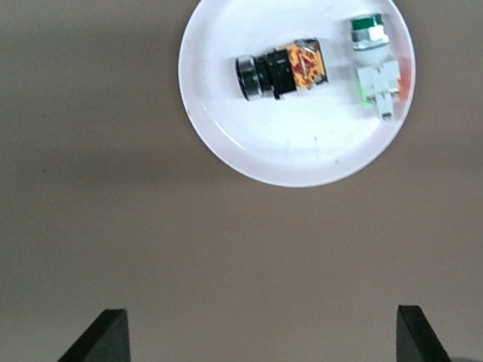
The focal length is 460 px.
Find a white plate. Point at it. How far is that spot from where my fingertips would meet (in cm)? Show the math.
Where the fingertips would meet: at (265, 317), depth: about 16.4 cm
White plate: at (312, 137), depth: about 39.2 cm
Forward = object depth - fingertip depth = 39.2 - 16.4 = 22.8 cm
Right of the fingertips: about 2.6 cm
Down from the fingertips: about -6.9 cm
Total distance = sqrt(forward^2 + right^2 + down^2) = sqrt(22.8^2 + 2.6^2 + (-6.9)^2) = 24.0 cm
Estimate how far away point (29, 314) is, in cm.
45.6
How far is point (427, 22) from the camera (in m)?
0.360
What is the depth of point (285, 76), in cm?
34.3
